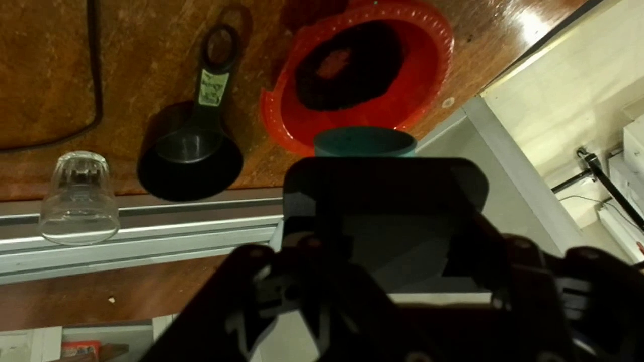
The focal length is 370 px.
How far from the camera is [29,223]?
1.014ft

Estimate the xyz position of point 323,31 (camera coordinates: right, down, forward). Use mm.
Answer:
(-1, -89, 216)

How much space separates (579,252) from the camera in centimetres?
11.6

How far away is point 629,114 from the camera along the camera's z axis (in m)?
2.413

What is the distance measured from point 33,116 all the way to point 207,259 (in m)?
0.302

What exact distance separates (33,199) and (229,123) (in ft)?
0.598

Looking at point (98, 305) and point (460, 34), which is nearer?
point (460, 34)

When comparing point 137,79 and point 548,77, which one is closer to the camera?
point 137,79

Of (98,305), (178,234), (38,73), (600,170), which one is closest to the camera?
(38,73)

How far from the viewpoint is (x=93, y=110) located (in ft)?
0.873

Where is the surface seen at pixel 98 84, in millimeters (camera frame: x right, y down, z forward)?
(-153, -67, 249)

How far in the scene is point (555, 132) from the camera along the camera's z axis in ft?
7.567

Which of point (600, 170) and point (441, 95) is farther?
point (600, 170)

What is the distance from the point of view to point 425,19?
0.231 metres

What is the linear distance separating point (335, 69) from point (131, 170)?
0.200 meters

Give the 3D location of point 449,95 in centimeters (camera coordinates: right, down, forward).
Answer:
(12.9, -9.1, 38.2)

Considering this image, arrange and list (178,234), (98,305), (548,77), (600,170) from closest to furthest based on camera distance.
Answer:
(178,234)
(98,305)
(548,77)
(600,170)

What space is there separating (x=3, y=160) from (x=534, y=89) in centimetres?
208.0

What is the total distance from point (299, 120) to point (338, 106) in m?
0.044

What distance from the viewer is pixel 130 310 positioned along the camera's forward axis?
0.598 m

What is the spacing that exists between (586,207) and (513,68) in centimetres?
261.0

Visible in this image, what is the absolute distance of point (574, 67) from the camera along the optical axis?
1.787 meters

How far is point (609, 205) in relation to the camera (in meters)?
3.547
